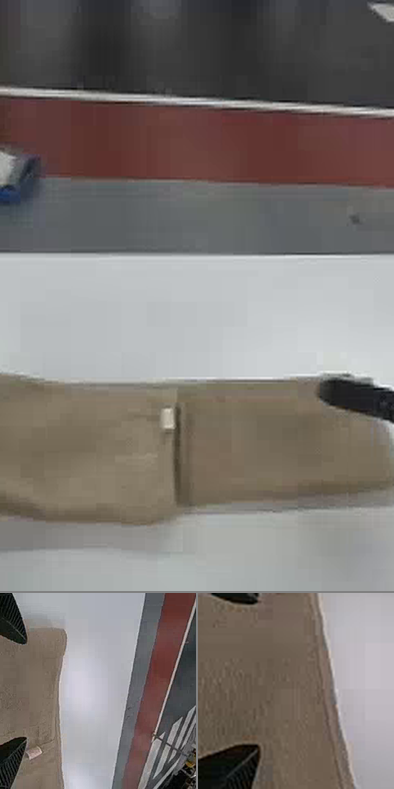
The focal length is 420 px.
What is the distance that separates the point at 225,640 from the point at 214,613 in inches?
0.99

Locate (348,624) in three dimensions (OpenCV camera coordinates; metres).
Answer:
(0.052, -0.065, 0.410)

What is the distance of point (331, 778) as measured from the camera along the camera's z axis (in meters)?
0.300

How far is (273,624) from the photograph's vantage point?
357 mm

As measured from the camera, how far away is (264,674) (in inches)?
12.90

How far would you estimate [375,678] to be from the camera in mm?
387

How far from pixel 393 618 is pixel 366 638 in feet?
0.178

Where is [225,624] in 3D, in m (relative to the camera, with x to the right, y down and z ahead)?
(-0.050, -0.051, 0.339)

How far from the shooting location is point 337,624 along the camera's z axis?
0.404 meters

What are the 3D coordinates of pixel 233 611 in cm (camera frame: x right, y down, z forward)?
(-4.6, -6.3, 34.9)

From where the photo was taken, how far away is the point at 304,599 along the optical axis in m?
0.387

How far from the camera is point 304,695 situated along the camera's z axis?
33.0 centimetres

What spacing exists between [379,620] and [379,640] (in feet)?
0.090

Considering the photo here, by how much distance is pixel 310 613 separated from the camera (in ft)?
1.251

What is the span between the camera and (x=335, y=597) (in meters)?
0.422
